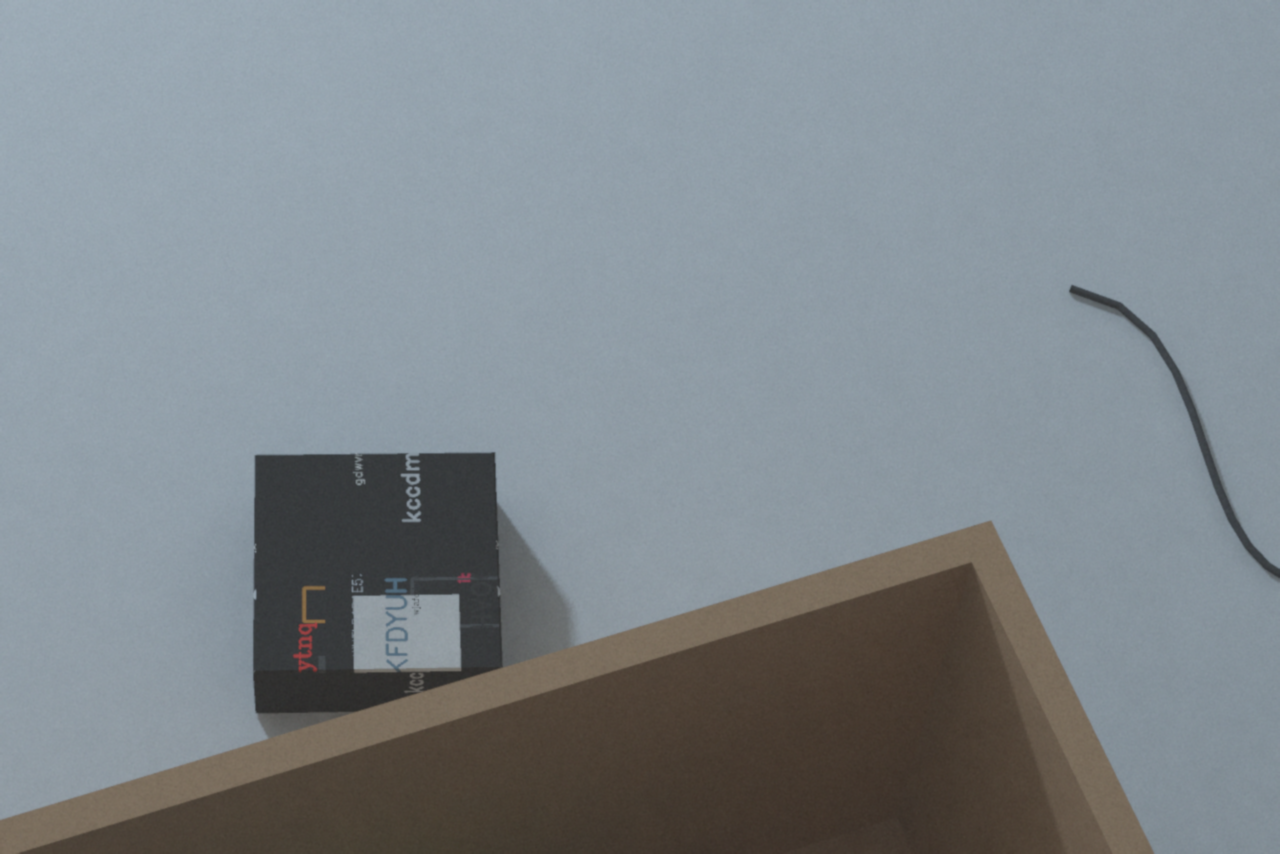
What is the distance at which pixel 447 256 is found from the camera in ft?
4.024

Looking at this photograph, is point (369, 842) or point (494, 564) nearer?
point (369, 842)

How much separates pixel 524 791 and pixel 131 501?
9.17 inches

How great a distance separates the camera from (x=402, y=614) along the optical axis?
1.116m

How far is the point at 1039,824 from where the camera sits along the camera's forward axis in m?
0.983

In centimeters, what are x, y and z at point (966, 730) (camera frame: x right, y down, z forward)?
(9.7, 9.0, 102.4)

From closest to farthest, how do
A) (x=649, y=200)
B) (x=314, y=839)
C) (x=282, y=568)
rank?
1. (x=314, y=839)
2. (x=282, y=568)
3. (x=649, y=200)

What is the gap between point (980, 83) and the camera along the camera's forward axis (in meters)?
1.283

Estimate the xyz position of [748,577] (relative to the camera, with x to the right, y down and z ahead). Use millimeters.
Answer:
(37, 51, 1165)

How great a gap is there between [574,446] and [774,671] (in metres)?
0.217

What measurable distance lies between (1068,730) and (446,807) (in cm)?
17.8

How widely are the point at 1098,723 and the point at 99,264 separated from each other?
38.2 cm

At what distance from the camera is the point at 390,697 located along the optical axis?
112.1 centimetres

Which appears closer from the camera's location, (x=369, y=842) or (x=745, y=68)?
(x=369, y=842)

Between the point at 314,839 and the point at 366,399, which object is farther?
the point at 366,399

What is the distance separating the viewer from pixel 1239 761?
1.140 metres

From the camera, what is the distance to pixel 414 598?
1.119 meters

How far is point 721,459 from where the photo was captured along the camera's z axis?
3.901ft

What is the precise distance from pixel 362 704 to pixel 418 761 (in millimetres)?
173

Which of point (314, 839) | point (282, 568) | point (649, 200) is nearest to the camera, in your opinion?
point (314, 839)

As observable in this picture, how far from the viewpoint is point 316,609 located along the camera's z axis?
1.115 m

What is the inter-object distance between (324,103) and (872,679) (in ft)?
1.172

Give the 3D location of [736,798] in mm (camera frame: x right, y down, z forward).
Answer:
(30, 114, 1057)
